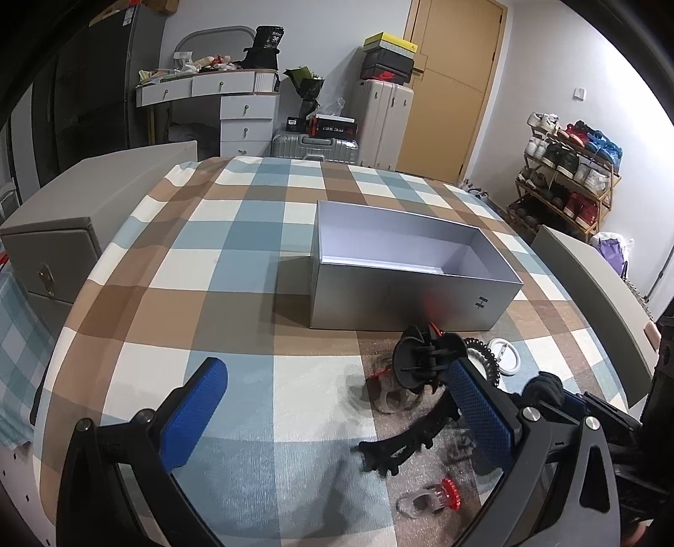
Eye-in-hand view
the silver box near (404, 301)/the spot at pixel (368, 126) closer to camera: The silver box near (404, 301).
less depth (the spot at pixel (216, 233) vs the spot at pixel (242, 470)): The spot at pixel (242, 470).
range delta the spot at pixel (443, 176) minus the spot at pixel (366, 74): 0.86 m.
